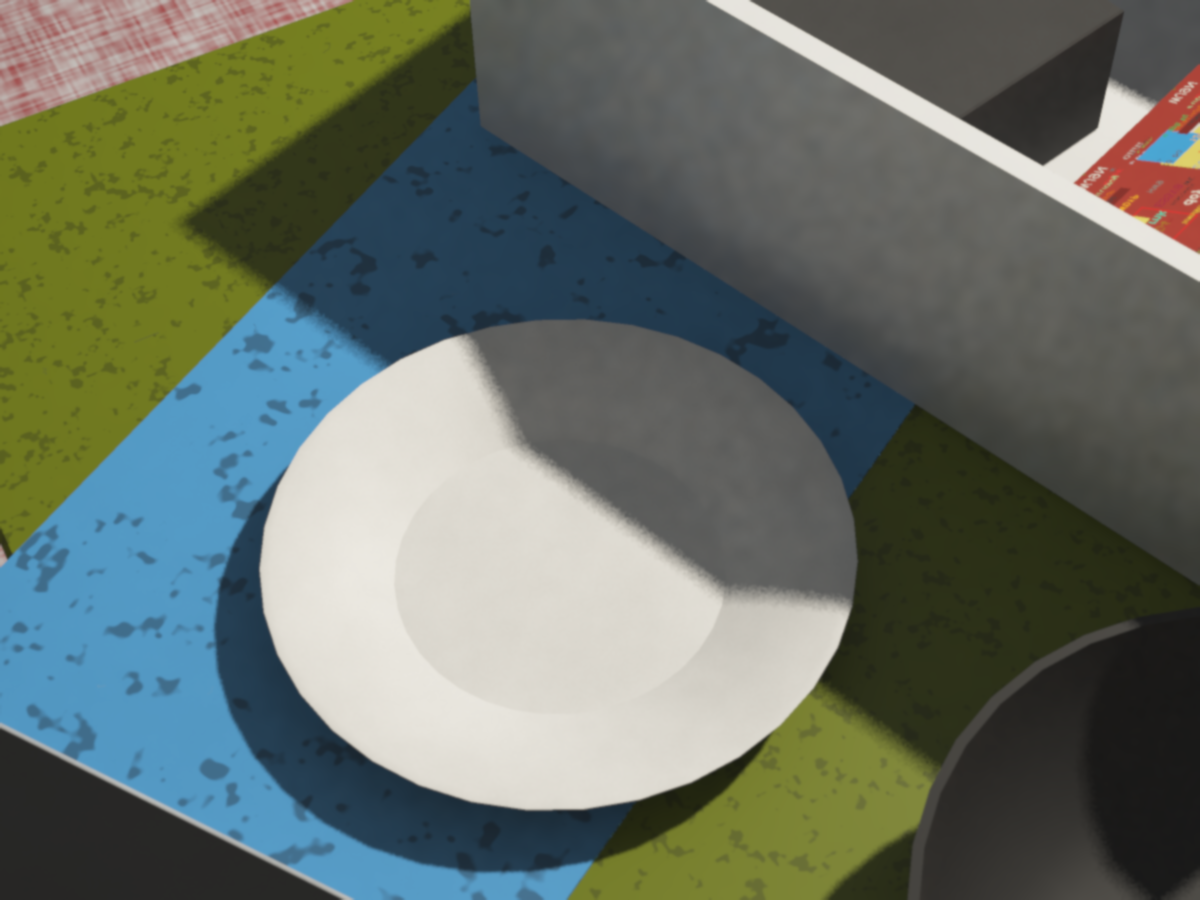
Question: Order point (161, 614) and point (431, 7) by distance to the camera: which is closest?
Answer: point (161, 614)

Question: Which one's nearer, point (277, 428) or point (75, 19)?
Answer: point (277, 428)

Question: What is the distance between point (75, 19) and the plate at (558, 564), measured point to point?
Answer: around 139.0 centimetres

